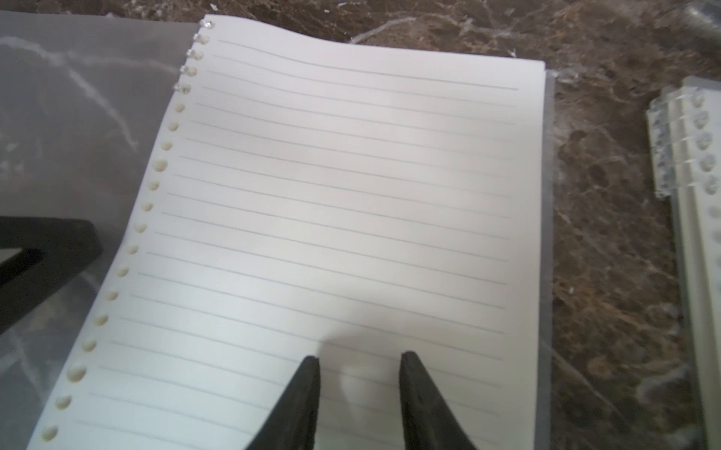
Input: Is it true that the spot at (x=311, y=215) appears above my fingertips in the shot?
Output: yes
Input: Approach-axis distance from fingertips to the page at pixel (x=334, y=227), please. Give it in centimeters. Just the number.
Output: 4.0
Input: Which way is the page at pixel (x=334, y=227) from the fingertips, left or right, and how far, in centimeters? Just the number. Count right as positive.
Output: -1.2
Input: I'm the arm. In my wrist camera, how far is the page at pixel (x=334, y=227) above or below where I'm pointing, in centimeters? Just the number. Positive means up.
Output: +3.5
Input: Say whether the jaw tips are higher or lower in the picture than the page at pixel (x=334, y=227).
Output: lower
